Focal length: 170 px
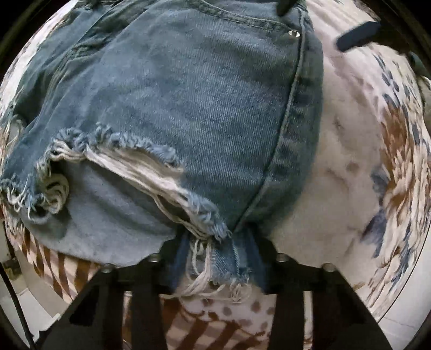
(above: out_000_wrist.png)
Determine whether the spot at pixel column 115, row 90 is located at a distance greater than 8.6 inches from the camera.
No.
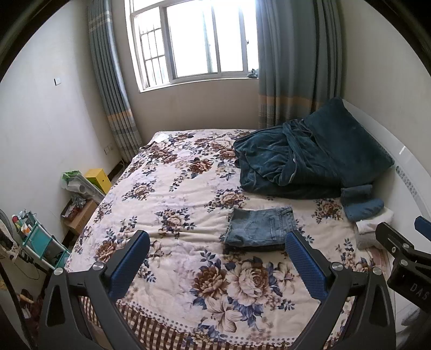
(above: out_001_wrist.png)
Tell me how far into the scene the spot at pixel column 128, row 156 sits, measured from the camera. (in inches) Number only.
85.3
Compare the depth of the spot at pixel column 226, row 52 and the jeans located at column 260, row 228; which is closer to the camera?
jeans located at column 260, row 228
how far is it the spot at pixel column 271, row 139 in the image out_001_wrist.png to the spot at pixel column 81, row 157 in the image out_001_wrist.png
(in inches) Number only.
81.5
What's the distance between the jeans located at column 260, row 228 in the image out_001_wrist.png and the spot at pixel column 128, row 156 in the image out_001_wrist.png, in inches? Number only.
85.1
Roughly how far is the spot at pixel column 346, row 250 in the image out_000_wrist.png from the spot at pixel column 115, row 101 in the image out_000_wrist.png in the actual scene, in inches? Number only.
12.7
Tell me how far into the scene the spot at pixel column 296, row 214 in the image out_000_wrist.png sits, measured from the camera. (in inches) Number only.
6.0
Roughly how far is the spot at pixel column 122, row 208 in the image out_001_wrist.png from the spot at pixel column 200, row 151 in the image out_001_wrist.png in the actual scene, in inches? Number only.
29.3
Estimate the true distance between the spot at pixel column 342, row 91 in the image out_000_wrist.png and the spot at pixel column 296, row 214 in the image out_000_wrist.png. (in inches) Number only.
6.7
